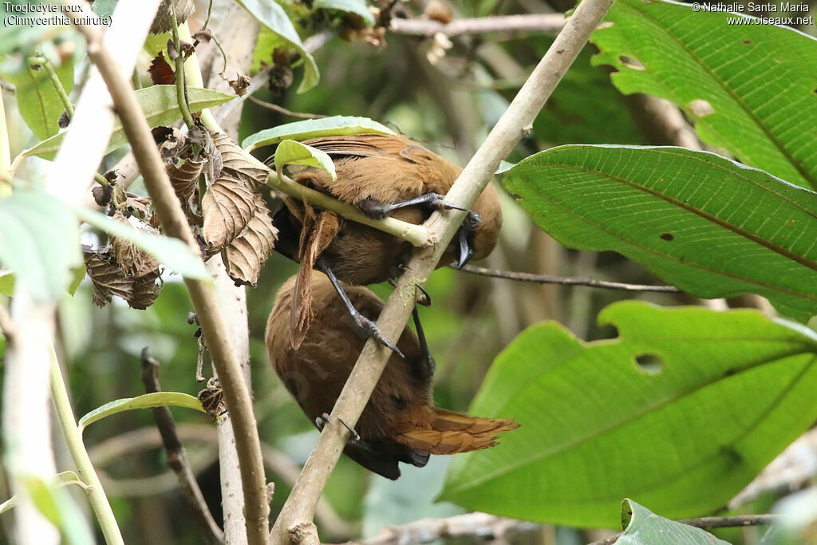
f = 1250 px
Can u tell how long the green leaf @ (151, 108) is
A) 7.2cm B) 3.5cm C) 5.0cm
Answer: A
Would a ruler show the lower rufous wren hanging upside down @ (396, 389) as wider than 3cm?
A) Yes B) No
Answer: A
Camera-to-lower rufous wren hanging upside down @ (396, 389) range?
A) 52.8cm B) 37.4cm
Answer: A
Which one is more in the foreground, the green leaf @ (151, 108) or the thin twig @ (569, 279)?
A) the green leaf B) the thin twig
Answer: A
